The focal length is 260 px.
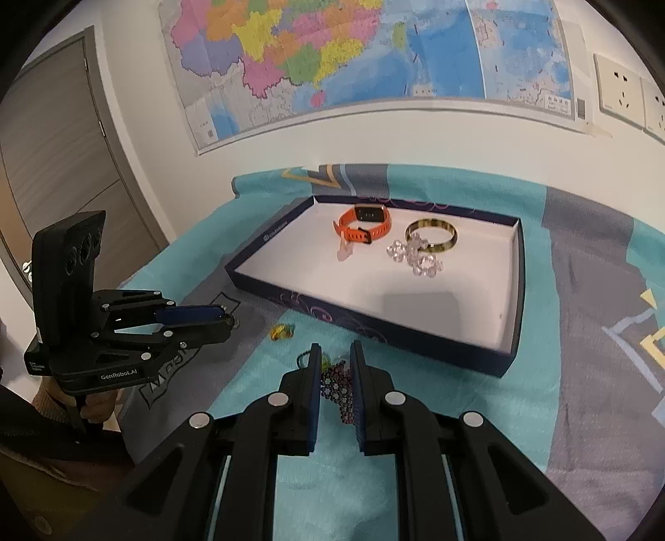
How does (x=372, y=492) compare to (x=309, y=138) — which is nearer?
(x=372, y=492)

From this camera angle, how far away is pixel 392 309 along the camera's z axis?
0.710ft

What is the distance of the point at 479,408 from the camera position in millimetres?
135

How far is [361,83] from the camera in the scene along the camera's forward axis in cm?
30.0

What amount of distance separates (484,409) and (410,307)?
0.108 meters

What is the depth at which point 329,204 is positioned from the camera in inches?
14.47

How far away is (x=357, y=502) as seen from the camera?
0.112 metres

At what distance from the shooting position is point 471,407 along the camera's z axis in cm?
13.8

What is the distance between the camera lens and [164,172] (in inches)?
33.41

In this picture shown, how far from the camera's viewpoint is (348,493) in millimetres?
117

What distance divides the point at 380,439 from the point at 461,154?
1.239 feet

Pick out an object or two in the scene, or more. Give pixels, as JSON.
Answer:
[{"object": "dark purple beaded bracelet", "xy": [339, 393]}]

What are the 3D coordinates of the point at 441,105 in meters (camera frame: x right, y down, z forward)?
(0.151, -0.255, 0.266)

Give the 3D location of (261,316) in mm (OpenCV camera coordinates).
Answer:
(-73, 29, 249)

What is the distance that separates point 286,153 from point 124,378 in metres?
0.504

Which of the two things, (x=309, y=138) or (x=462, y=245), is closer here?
(x=462, y=245)
